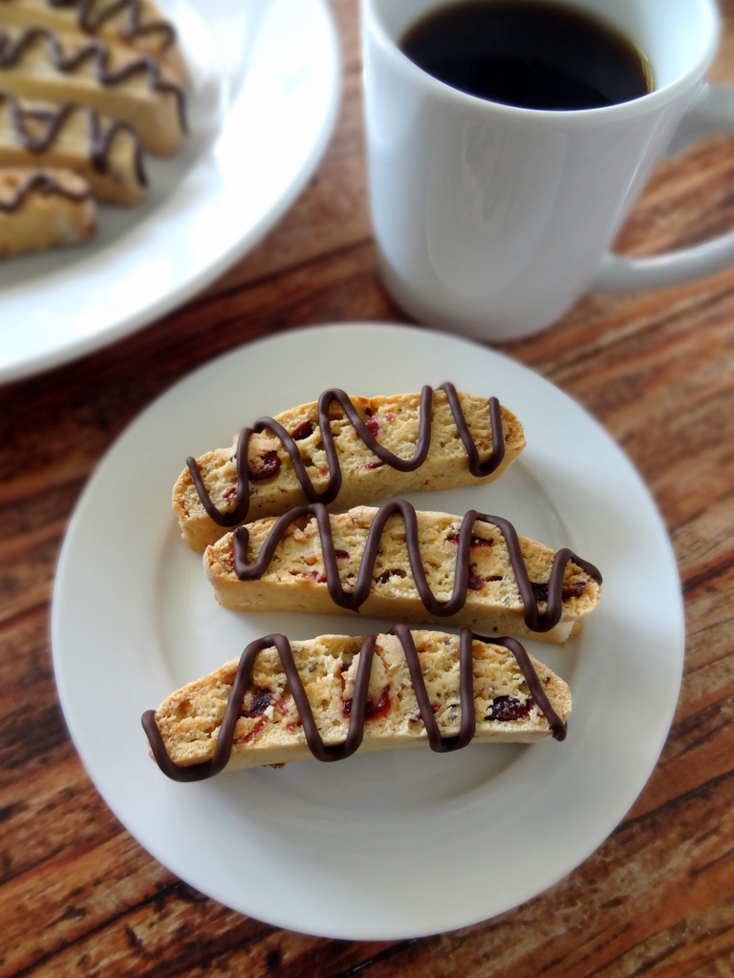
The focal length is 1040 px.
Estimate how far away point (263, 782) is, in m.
0.26
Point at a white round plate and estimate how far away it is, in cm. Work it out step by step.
Pixel: (390, 799)
Opposite edges: (56, 579), (663, 740)
Apparent span = sqrt((663 - 56)**2 + (740 - 579)**2) = 628 px
Physical span ~ 16.0 cm
Distance = focal length * physical span / apparent span = 1040 * 16.0 / 628 = 26.5 cm
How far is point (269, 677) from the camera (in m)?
0.26
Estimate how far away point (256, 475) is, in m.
0.28
